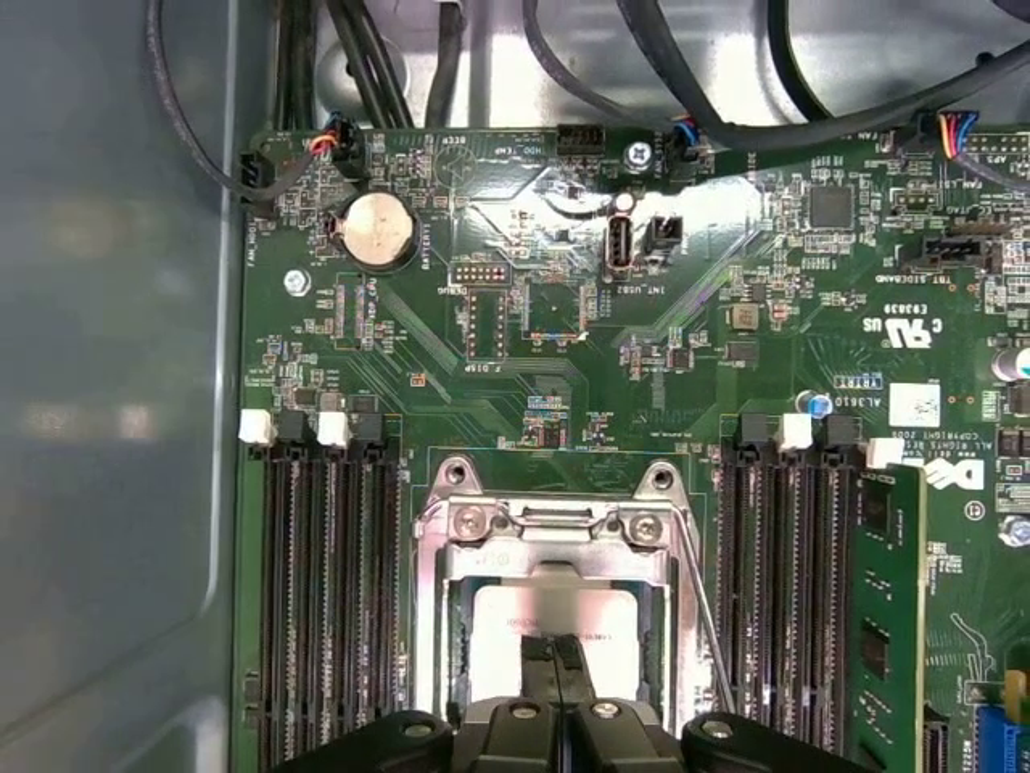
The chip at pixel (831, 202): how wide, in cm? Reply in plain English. About 1.1 centimeters.
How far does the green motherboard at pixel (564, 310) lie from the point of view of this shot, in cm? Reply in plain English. The green motherboard at pixel (564, 310) sits about 17.4 centimeters away.
